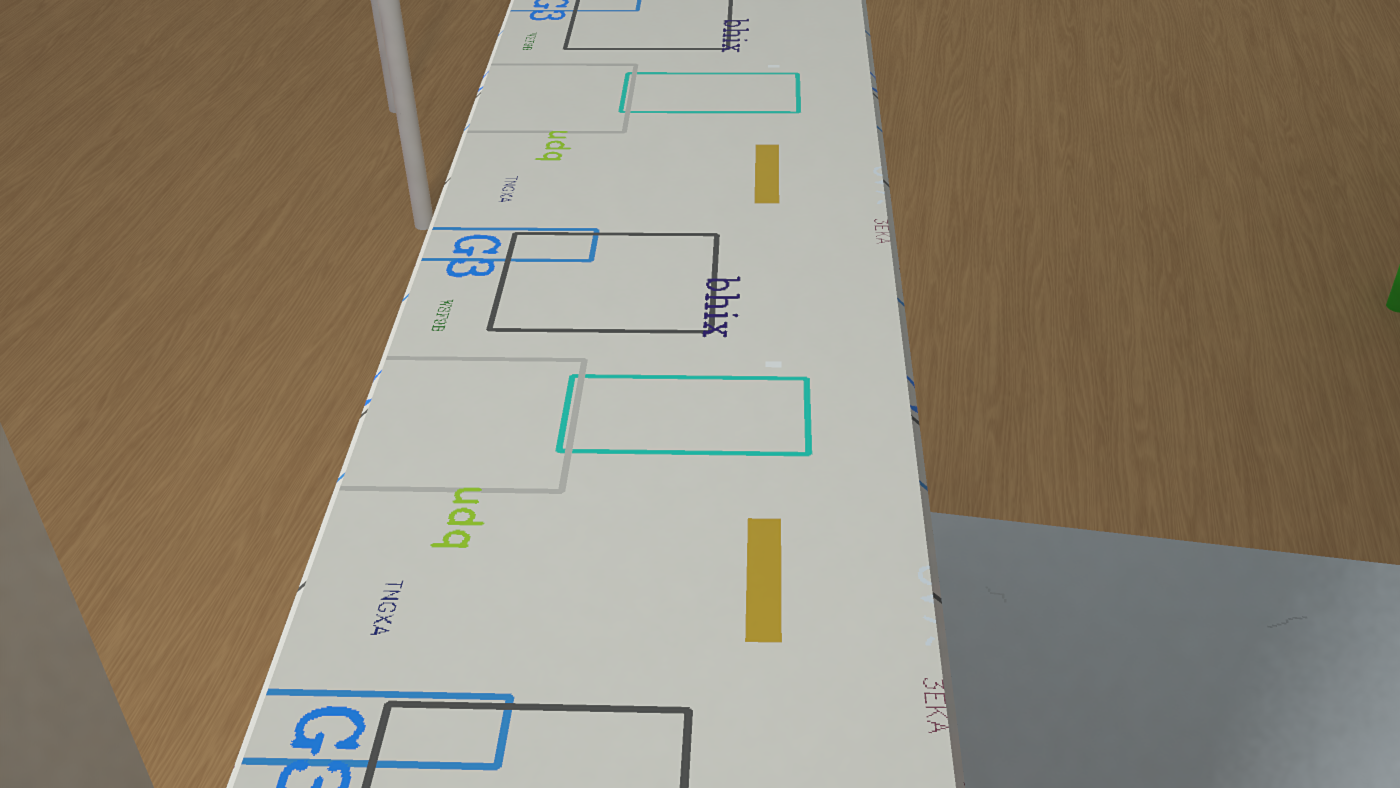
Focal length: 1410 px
Estimate depth: the spot at (76, 455). In millimetres, please. Just the number.
1659

How big is the depth gap between the spot at (945, 571) and the spot at (500, 146), in millimetres? Just the number.
156

I'd like the distance from the camera to the spot at (878, 622). In millimetres, please. Just the number.
112

Could you work out the distance between the spot at (945, 571) and the spot at (500, 146), in millimetres? Just the number.
191

